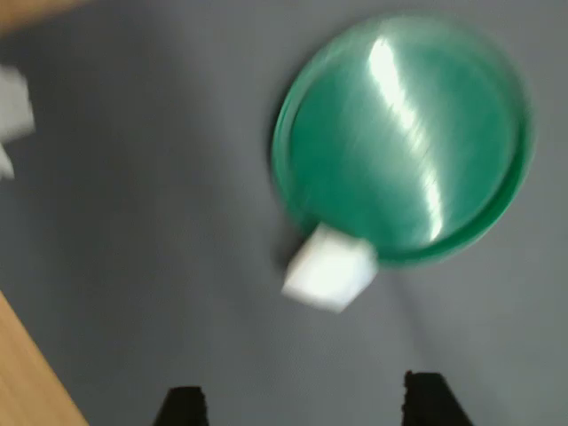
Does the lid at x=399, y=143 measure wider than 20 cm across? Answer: No.
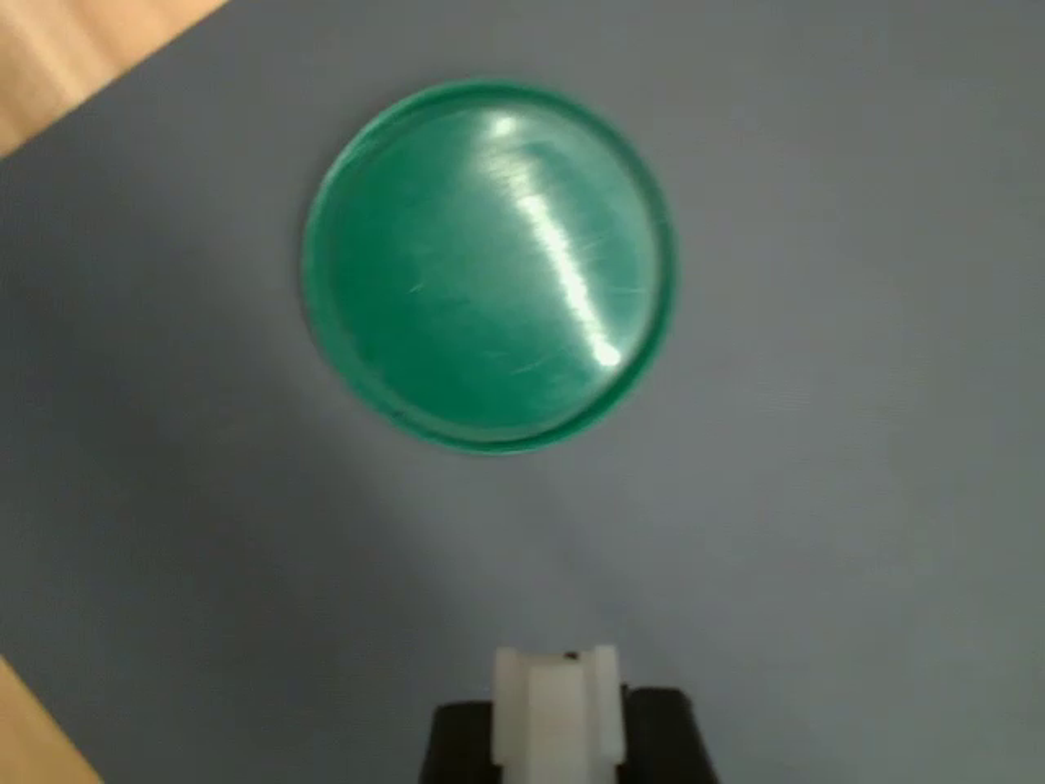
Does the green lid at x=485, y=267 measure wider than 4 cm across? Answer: Yes.
